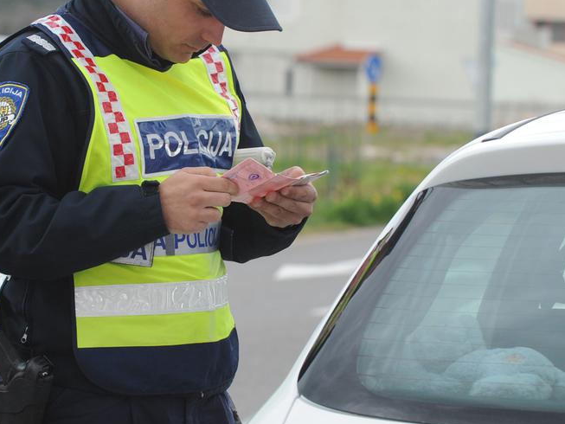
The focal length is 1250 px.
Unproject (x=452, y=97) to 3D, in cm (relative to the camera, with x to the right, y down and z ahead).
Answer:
(712, -478, 5247)

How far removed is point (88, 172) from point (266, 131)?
29.6 meters

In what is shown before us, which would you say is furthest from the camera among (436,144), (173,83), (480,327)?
(436,144)

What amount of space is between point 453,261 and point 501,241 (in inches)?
3.9

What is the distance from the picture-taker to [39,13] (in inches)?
2997

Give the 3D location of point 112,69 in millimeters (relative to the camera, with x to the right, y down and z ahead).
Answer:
(-353, -295, 2603)

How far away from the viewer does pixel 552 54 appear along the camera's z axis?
54.0 meters

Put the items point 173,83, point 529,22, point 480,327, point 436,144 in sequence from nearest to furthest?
point 480,327, point 173,83, point 436,144, point 529,22

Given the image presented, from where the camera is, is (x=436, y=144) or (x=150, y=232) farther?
(x=436, y=144)

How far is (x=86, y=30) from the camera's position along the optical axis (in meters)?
2.65

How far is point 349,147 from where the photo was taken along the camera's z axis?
67.1ft

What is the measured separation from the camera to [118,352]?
99.3 inches

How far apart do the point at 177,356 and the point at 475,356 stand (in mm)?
676

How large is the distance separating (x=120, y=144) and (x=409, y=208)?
60cm

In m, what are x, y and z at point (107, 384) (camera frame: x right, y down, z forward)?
(-0.35, 0.35, 2.51)

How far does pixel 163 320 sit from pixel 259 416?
36 centimetres

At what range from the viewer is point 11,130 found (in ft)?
8.00

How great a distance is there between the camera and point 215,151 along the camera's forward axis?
2763mm

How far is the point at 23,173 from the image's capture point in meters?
2.44

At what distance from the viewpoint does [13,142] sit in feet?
8.00

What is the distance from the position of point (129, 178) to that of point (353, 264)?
10545mm

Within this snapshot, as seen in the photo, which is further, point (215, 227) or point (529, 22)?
point (529, 22)

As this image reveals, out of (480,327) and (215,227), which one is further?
(215,227)
